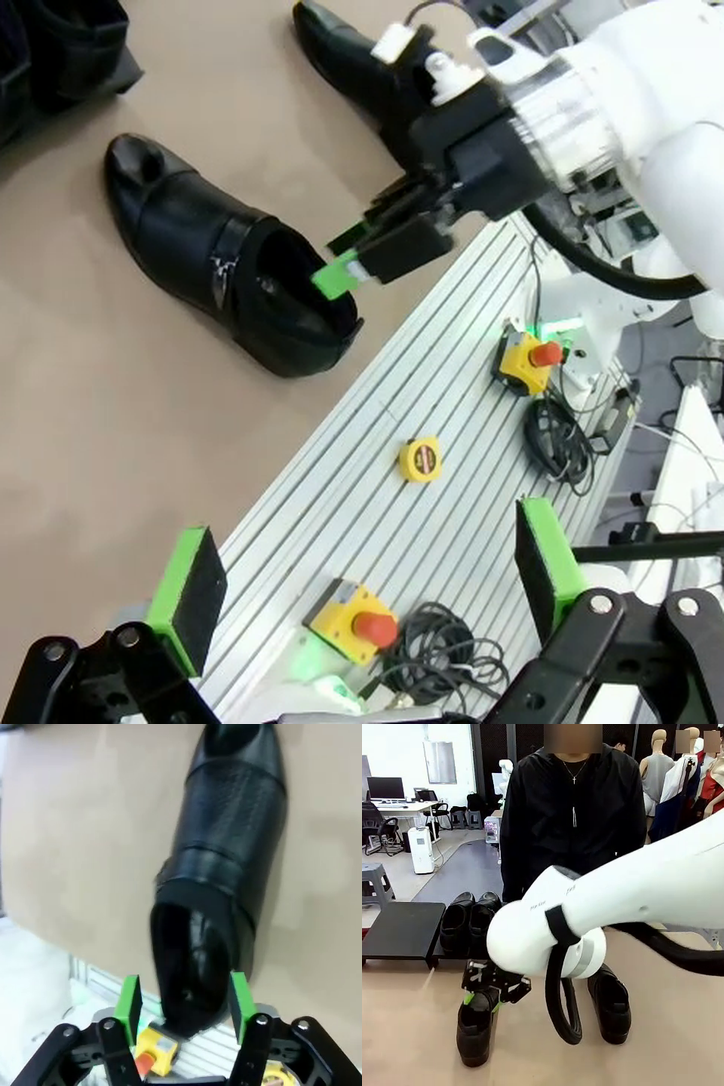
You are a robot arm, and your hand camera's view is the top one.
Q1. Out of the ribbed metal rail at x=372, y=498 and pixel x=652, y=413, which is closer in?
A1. ribbed metal rail at x=372, y=498

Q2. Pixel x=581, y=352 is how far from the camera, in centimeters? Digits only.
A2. 93.9

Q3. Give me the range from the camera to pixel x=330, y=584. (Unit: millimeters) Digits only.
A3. 634

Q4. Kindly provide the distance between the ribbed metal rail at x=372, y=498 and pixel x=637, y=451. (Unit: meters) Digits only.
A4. 2.216

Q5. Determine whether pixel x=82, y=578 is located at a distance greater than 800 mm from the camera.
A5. Nope

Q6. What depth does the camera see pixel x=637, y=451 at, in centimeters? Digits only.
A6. 244.2

